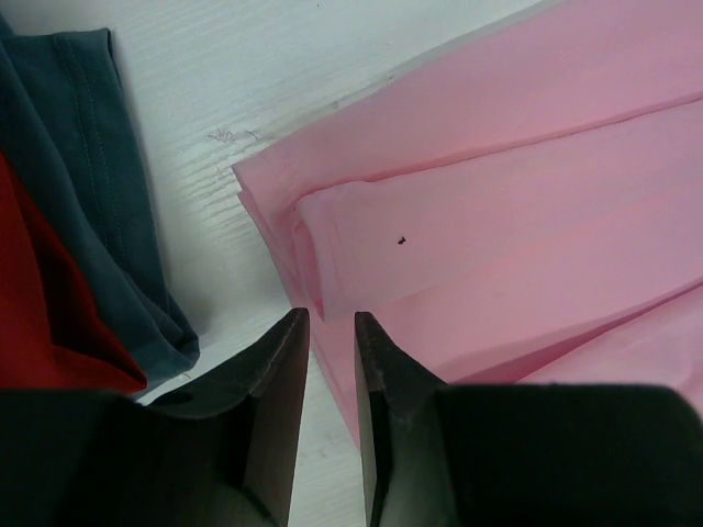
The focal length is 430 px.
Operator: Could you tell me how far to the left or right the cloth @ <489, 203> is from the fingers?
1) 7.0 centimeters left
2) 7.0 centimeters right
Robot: 2)
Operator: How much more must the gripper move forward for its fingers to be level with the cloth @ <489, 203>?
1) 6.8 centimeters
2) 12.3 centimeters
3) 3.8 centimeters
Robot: 1)
